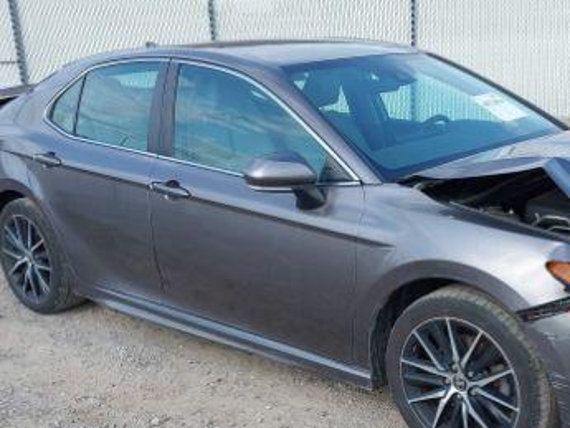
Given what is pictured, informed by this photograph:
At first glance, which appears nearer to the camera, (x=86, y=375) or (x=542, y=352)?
(x=542, y=352)

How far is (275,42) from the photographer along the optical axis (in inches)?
185

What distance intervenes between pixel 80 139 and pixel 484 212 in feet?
8.05

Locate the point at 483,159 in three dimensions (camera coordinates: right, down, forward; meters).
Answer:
(0.85, -0.24, 3.67)

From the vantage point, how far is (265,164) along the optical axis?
3474 mm

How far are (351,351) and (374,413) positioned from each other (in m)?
0.40

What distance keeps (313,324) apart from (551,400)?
44.1 inches

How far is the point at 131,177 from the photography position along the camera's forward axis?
14.3 ft

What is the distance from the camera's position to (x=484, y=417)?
3200 mm

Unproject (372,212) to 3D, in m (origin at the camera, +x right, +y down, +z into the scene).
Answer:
(0.35, -0.01, 3.45)

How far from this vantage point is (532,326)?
115 inches

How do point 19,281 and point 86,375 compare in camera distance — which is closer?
point 86,375

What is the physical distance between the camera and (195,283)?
13.7 ft

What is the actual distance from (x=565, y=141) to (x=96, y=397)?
252 centimetres

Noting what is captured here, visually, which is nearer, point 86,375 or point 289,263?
point 289,263

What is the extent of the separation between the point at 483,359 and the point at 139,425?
5.34 feet

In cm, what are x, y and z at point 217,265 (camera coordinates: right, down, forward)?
(-31, 24, 403)

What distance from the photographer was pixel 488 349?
3.15 metres

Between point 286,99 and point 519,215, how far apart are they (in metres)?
1.15

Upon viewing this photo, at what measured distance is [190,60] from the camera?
14.2ft

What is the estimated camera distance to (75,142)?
4.82 metres

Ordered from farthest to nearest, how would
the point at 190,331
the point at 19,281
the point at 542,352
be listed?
the point at 19,281, the point at 190,331, the point at 542,352

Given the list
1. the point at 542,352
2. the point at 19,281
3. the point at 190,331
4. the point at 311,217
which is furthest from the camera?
the point at 19,281
